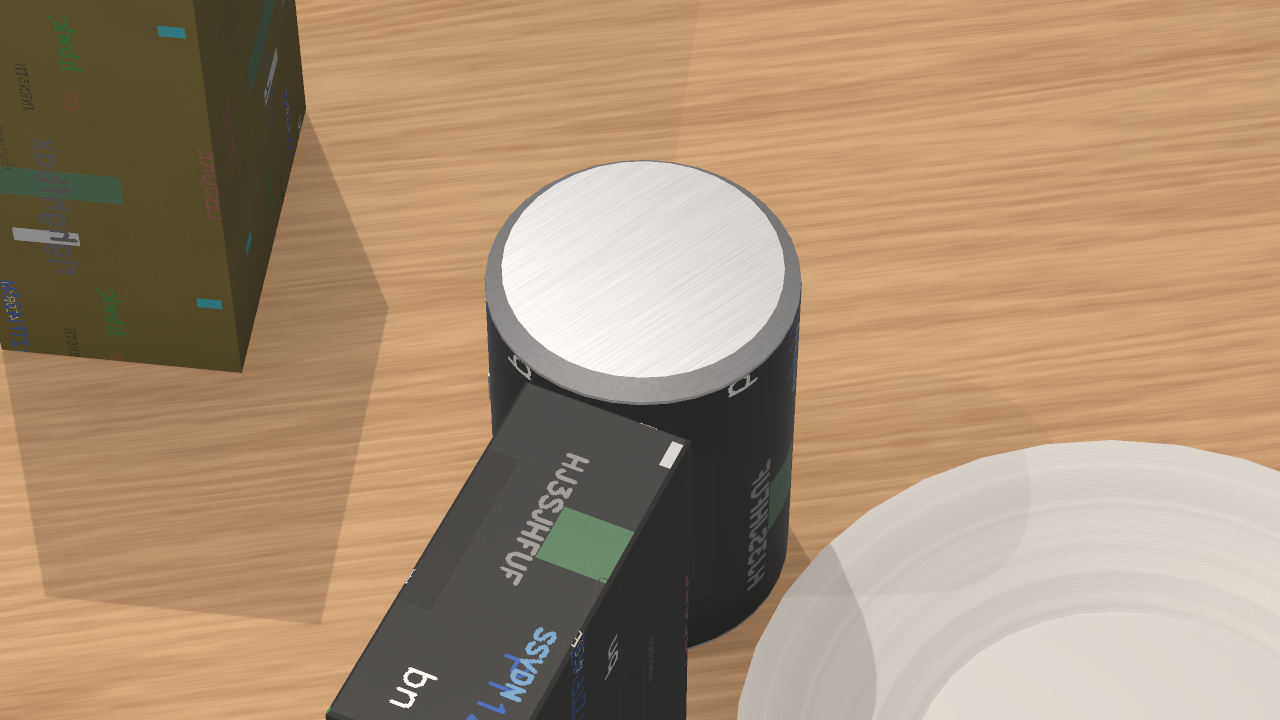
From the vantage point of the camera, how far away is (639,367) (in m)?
0.848

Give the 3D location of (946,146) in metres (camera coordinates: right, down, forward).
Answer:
(0.085, -0.060, 1.039)

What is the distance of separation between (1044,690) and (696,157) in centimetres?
19.9

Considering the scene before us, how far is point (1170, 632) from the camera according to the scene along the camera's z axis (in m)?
0.931

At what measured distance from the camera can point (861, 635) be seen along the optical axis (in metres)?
0.919

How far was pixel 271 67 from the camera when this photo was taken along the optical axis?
98.7 cm

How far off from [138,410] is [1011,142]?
0.254 m

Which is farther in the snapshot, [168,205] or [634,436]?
[168,205]

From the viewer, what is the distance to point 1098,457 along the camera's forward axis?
3.105ft

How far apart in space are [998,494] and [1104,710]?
0.206ft

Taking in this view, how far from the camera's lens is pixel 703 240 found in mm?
872

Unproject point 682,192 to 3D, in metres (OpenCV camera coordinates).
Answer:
(0.010, -0.040, 0.882)

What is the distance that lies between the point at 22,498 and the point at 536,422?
0.264m

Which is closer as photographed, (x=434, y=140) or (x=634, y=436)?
(x=634, y=436)

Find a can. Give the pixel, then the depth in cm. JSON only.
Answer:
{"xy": [665, 346], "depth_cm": 85.2}

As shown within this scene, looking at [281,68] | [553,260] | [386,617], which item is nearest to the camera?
[386,617]

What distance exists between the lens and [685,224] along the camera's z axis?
0.875 meters

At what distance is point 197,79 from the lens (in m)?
0.899
